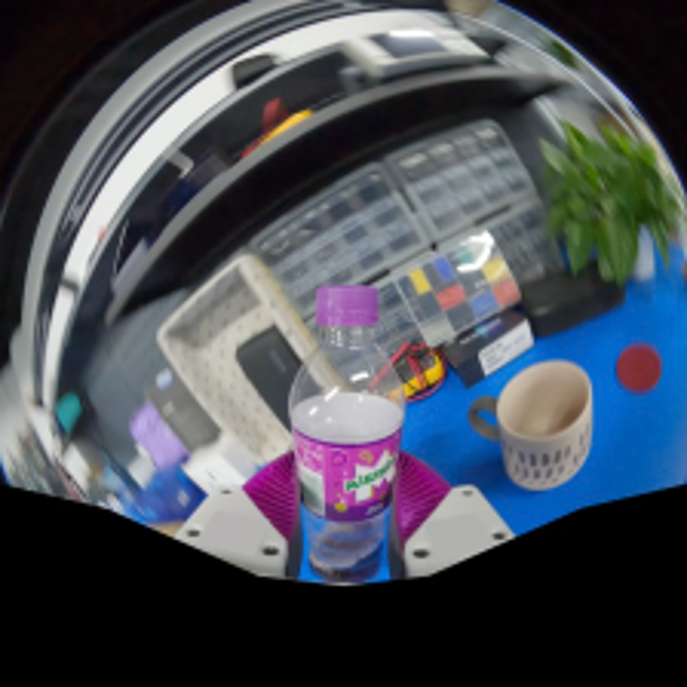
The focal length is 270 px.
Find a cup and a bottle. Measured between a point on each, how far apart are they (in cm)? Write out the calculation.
Cup: at (541, 427), depth ≈ 22.2 cm
Bottle: at (348, 403), depth ≈ 10.1 cm
Difference in the image plane ≈ 22.5 cm
Depth difference = 22.2 − 10.1 = 12.1 cm
Distance = √(difference in the image plane² + depth difference²) = √(22.5² + 12.1²) = 25.5 cm
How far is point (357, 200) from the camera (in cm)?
40.9
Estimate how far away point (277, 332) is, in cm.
40.7
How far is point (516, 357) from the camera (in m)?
0.360
